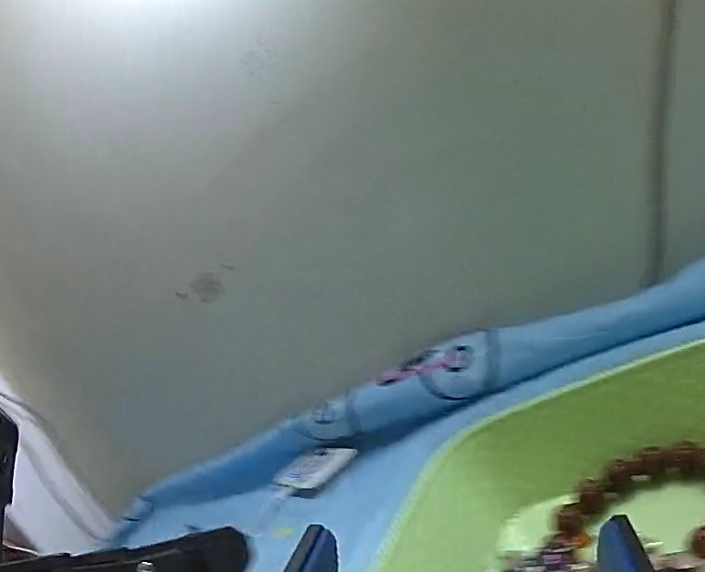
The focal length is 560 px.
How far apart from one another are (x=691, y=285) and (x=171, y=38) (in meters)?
0.461

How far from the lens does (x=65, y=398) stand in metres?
0.771

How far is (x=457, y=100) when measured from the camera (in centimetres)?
37.8

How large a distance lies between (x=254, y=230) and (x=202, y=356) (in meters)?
0.171

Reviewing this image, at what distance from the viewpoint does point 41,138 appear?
57.3 cm

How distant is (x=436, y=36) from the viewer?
14.38 inches

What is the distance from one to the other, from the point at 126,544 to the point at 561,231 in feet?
2.373

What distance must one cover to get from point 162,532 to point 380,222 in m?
0.495

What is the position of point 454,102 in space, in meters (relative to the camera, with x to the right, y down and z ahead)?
(0.066, -0.131, 0.379)

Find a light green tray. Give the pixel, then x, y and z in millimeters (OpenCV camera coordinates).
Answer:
(507, 465), at (80, 93, 273)

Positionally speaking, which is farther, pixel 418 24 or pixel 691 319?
pixel 418 24

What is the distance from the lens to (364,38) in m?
0.387

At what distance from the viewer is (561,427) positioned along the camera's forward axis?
257 millimetres

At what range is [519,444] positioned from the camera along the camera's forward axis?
27.0 centimetres

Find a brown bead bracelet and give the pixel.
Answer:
[644,461]

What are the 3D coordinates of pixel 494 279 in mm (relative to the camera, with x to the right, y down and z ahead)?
(107, -6, 417)

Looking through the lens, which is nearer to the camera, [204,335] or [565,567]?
[565,567]

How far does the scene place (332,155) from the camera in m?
0.435
